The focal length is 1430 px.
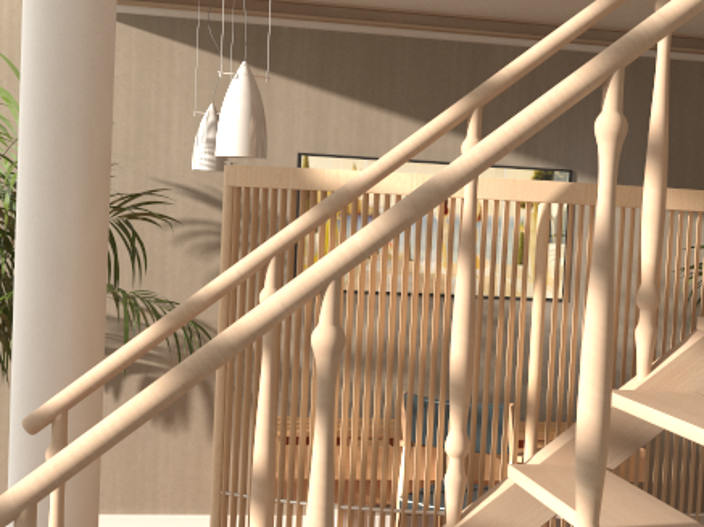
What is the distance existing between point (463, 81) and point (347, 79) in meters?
0.55

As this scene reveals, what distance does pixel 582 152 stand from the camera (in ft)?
22.4

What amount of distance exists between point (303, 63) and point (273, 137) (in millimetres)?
367

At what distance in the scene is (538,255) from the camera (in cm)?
326

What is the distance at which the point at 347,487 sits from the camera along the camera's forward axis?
6.16m

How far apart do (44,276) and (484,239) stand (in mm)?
977

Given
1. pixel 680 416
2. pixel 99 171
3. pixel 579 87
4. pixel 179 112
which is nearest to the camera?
pixel 579 87

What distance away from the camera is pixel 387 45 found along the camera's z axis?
21.9 feet

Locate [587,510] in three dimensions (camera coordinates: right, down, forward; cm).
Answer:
(36, 38, 217)

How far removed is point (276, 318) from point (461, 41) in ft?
15.7

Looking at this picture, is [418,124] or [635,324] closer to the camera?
[635,324]

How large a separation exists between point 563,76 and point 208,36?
1666mm

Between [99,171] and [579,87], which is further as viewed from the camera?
[99,171]

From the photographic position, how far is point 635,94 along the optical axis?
22.5 feet

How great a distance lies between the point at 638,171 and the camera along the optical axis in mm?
6869

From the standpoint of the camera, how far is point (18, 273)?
3242mm

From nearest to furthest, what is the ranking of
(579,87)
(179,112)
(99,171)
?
(579,87) → (99,171) → (179,112)

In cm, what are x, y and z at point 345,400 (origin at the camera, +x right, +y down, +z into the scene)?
(-1, 32, 331)

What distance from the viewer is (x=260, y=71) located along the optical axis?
6.59m

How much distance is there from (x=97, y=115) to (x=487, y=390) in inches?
42.0

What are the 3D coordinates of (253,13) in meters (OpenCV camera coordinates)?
(-0.43, -1.10, 6.45)

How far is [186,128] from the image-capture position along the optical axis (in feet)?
21.5

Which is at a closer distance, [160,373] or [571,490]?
[571,490]
